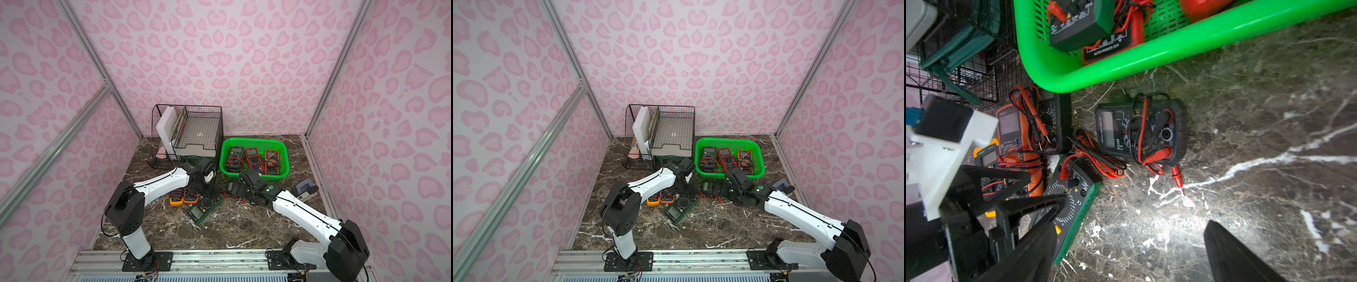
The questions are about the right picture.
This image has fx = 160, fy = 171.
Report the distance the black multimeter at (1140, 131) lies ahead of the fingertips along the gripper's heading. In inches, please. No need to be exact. Approx. 4 inches
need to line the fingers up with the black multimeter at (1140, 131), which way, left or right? Right
